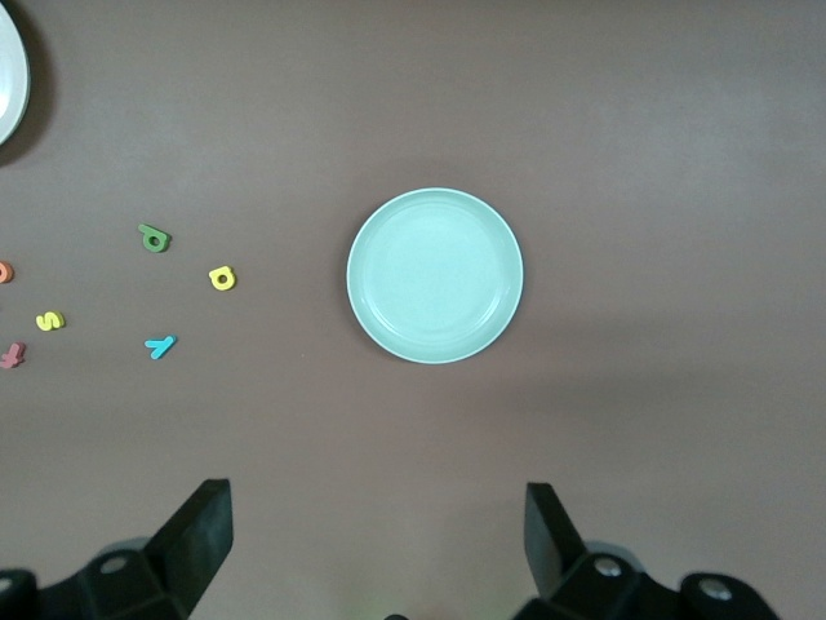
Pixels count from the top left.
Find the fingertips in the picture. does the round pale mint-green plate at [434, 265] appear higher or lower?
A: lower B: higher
B
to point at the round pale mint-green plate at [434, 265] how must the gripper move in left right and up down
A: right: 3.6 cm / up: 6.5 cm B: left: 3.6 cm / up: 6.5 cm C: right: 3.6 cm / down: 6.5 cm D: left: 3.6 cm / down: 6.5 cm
A
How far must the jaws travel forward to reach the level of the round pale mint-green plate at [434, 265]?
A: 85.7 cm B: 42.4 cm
B
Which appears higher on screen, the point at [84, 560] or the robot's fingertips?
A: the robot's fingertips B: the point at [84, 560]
A
